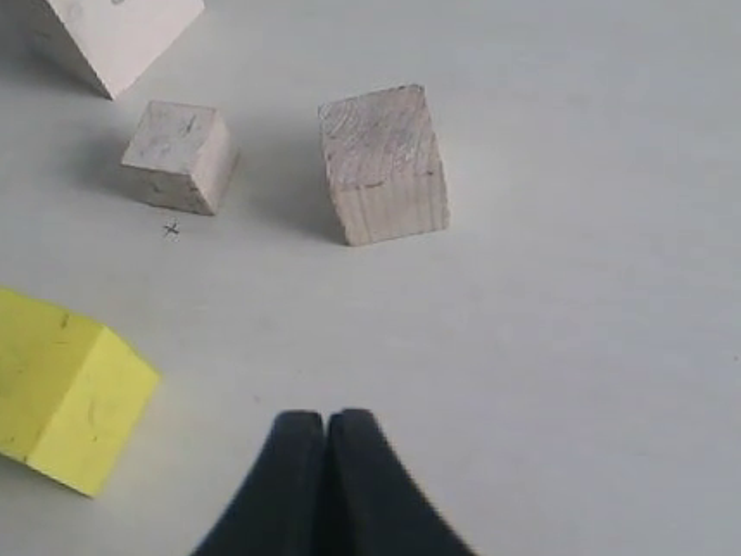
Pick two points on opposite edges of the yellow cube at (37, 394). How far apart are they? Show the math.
Physical span ≈ 5.9 cm
Edges: (7, 454), (77, 315)
Span in the image = √((77 − 7)² + (454 − 315)²) = 156 px
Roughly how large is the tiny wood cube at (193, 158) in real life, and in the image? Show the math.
Physical span ≈ 5.4 cm
Edges: (129, 146), (234, 166)
Span in the image = √((234 − 129)² + (166 − 146)²) = 107 px
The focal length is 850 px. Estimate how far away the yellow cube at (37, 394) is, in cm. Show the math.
Distance from the camera = focal length × physical span ÷ span in the image = 850 × 5.9 ÷ 156 = 32.1 cm
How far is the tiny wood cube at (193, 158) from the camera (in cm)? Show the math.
Distance from the camera = focal length × physical span ÷ span in the image = 850 × 5.4 ÷ 107 = 42.9 cm
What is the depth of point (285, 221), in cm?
42.3
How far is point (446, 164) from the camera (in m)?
0.419
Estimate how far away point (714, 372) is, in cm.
34.4
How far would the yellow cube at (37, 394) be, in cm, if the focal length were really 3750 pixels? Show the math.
Distance from the camera = focal length × physical span ÷ span in the image = 3750 × 5.9 ÷ 156 = 141.8 cm
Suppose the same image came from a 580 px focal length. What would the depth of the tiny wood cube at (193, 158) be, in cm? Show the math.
Distance from the camera = focal length × physical span ÷ span in the image = 580 × 5.4 ÷ 107 = 29.3 cm
